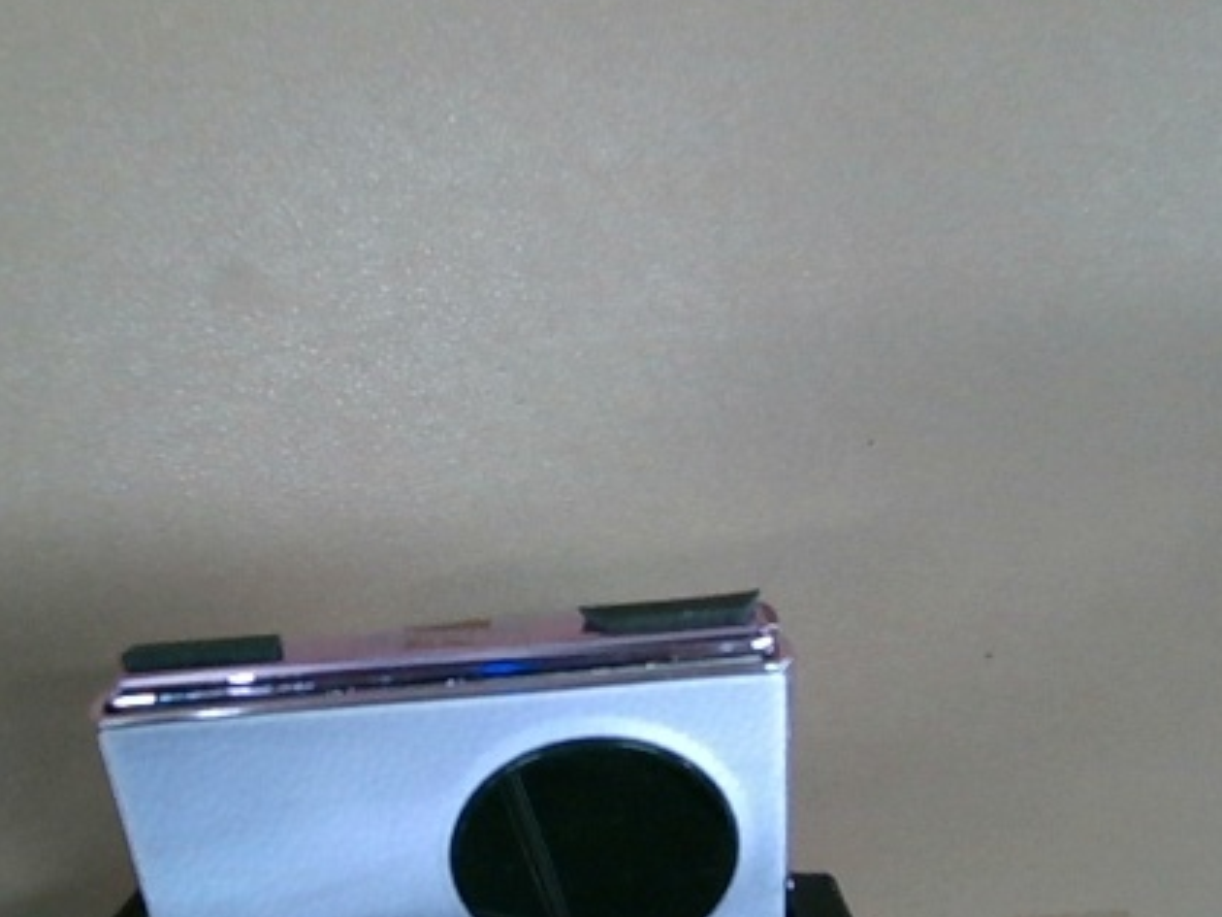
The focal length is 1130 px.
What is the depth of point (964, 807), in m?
0.215
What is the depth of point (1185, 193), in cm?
22.7
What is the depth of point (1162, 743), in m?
0.228
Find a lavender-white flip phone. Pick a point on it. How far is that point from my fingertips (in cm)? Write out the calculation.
Where the fingertips would meet: pixel (491, 911), depth ≈ 16.4 cm
Lavender-white flip phone: pixel (469, 895), depth ≈ 12.8 cm
Ahead = object depth − fingertip depth = 12.8 − 16.4 = -3.6 cm
Right of the fingertips ≈ 0.0 cm
Down from the fingertips ≈ -1.6 cm
Total distance = √(ahead² + right² + down²) = √((-3.6)² + 0.0² + (-1.6)²) = 3.9 cm
